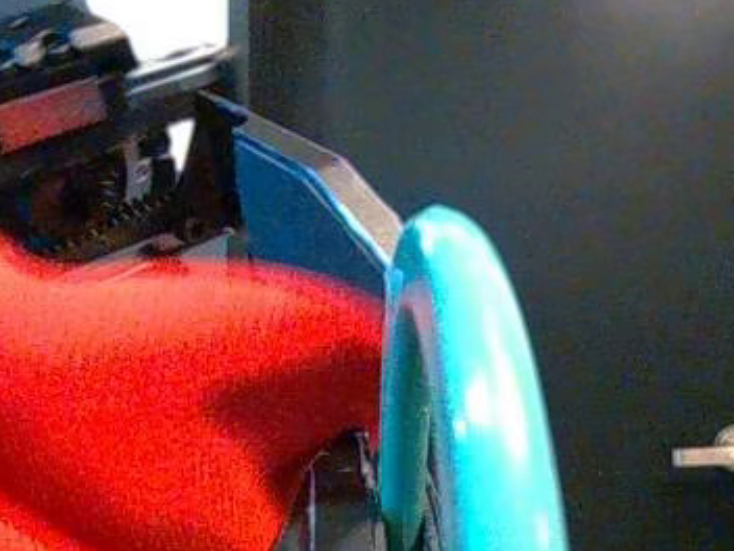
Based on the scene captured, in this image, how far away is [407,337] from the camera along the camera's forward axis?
0.07 m

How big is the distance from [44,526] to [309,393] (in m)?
0.04

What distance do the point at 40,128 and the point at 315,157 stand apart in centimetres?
5.2

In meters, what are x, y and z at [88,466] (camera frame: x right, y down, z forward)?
(-0.032, 0.022, 0.094)

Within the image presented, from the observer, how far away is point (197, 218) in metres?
0.18

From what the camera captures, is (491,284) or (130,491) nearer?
(491,284)

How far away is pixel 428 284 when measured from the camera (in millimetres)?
67

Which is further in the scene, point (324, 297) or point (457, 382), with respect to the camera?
point (324, 297)

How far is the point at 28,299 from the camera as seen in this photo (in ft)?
0.33

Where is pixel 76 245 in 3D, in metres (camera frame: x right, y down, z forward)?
(-0.060, -0.006, 0.169)

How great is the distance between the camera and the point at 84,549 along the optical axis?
0.10 m

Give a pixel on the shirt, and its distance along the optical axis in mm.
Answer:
(63,541), 96 mm

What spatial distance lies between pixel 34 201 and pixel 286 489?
93 millimetres

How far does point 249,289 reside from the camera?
0.343ft

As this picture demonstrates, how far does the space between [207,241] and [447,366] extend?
0.427 feet

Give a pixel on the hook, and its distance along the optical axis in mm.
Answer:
(482,541), 55 mm

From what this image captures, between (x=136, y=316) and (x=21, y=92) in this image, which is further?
(x=21, y=92)

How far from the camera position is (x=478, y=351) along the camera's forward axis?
0.06 metres

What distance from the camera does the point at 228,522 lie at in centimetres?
9.6
